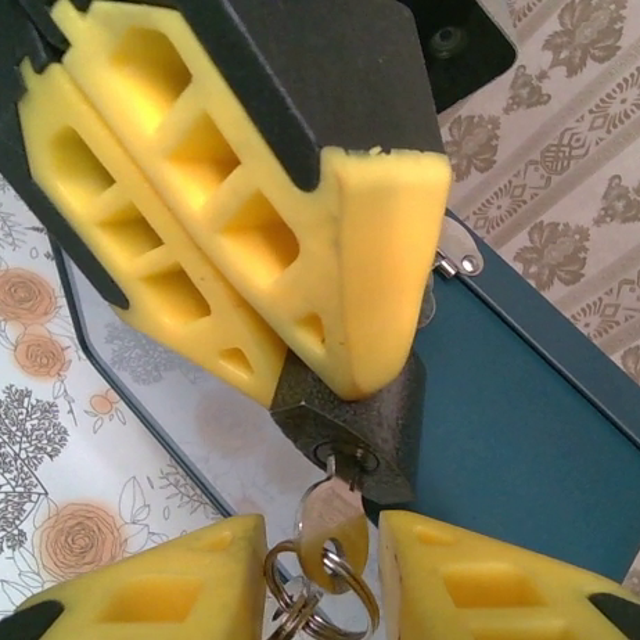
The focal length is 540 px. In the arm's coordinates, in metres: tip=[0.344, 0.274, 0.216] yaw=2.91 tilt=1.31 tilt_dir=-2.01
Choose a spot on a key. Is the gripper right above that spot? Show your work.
Key: pixel (331, 534)
Spot straight below the gripper: (324, 538)
Gap right in the picture ≈ -0.003 m
Gap up in the picture ≈ -0.002 m
Picture right, in the arm's axes = (cos(yaw), sin(yaw)) = (cos(2.91), sin(2.91)) = (-0.973, 0.230)
Picture up, in the arm's axes = (-sin(yaw), cos(yaw)) = (-0.230, -0.973)
Move = gap right × picture right + gap up × picture up = -0.003 × (-0.973, 0.230) + (-0.002) × (-0.230, -0.973) = (0.003, 0.001) m
Goal = tip + move = (0.344, 0.274) + (0.003, 0.001) = (0.347, 0.275) m
Length of the move = √(0.003² + 0.001²) = 0.003 m
Lined up (within 0.02 m)? 0.003 < 0.02, so yes
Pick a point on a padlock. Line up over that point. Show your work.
Padlock: pixel (362, 423)
Spot straight below the gripper: (324, 538)
Gap right in the picture ≈ -0.008 m (measured in the arm's xy plane; from this camera angle, the point appears right of the landing spot)
Gap up in the picture ≈ 0.008 m
Picture right, in the arm's axes = (cos(yaw), sin(yaw)) = (cos(2.91), sin(2.91)) = (-0.973, 0.230)
Picture up, in the arm's axes = (-sin(yaw), cos(yaw)) = (-0.230, -0.973)
Move = gap right × picture right + gap up × picture up = -0.008 × (-0.973, 0.230) + 0.008 × (-0.230, -0.973) = (0.006, -0.010) m
Goal = tip + move = (0.344, 0.274) + (0.006, -0.010) = (0.350, 0.264) m
Length of the move = √(0.006² + (-0.010)²) = 0.012 m
Lined up before moving (within 0.02 m)? 0.012 < 0.02, so yes
